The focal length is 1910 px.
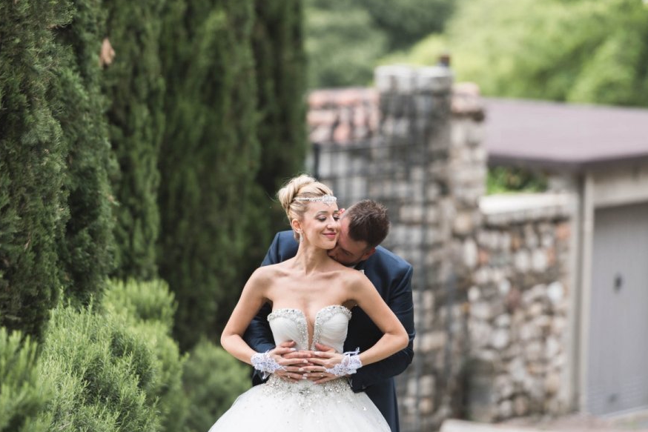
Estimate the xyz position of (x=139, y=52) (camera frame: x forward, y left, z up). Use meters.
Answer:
(10.82, 1.05, 0.93)

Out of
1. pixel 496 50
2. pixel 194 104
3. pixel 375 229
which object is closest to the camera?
pixel 375 229

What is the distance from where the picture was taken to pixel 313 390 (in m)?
7.10

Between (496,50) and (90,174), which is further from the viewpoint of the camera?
(496,50)

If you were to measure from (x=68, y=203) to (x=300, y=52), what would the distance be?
7.69 meters

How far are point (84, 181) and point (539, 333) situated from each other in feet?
38.3

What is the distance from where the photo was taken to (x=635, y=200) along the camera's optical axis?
71.8 feet

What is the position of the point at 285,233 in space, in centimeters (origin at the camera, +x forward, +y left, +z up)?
(775, 16, -7)

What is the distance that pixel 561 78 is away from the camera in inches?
1619

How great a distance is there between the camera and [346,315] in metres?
6.98

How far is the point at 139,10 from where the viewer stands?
35.2ft

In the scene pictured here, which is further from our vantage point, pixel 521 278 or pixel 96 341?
pixel 521 278

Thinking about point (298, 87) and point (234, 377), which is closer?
point (234, 377)

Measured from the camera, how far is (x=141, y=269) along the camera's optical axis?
10.5 metres

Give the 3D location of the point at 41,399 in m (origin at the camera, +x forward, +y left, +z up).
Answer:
(5.49, 0.81, -0.53)

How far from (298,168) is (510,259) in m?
3.83

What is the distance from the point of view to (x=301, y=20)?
15.8 meters

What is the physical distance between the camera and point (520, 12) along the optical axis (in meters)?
41.6

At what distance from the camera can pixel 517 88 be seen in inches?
1709

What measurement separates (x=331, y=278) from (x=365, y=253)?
17cm

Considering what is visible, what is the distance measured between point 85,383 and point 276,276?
2.68ft

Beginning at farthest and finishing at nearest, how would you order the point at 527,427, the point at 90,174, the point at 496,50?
the point at 496,50, the point at 527,427, the point at 90,174

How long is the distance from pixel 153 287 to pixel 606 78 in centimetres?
3058
